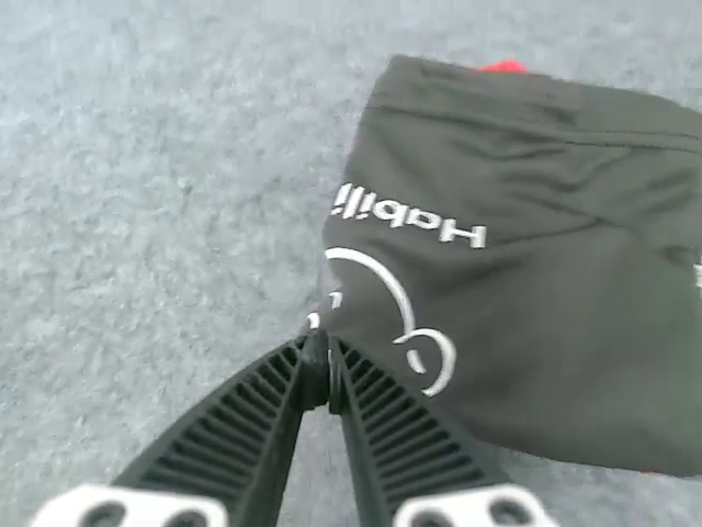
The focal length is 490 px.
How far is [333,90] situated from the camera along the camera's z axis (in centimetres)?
32.9

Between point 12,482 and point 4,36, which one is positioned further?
point 4,36

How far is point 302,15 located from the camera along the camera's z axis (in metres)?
0.36

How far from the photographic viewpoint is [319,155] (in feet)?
1.01

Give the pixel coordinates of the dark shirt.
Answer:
(547, 284)

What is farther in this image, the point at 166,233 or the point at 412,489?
the point at 166,233

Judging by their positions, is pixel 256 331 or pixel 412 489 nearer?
pixel 412 489

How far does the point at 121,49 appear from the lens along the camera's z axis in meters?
0.34

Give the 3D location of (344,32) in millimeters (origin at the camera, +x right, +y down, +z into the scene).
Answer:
(-12, -164, 352)

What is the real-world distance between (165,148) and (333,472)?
216mm

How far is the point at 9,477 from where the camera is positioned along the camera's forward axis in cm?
22.8

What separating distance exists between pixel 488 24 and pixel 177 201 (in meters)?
0.25

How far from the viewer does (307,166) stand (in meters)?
0.30

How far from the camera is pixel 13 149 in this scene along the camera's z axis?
0.31 meters

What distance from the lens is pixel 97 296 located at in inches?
10.49

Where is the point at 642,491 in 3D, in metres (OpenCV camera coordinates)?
(0.130, 0.105, 0.230)

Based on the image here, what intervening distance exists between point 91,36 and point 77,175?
119mm

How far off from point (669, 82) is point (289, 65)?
0.26 meters
